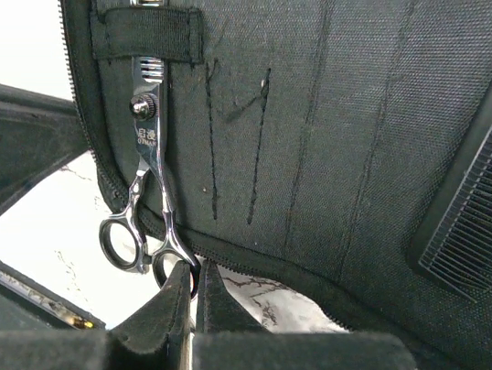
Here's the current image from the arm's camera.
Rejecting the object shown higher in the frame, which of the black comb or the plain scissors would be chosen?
the black comb
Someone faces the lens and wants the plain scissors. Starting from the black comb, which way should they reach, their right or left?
right
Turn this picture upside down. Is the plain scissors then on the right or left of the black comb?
right
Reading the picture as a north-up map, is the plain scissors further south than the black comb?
no
